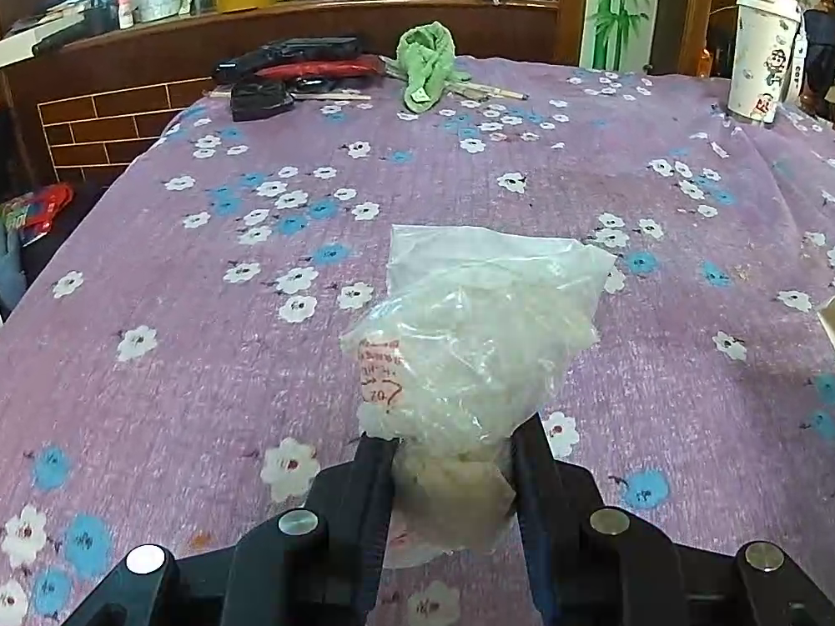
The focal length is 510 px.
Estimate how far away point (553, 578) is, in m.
0.069
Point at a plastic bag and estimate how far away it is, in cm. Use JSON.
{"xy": [482, 321], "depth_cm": 9.5}
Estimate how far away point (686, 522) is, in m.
0.161
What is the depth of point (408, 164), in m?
0.388
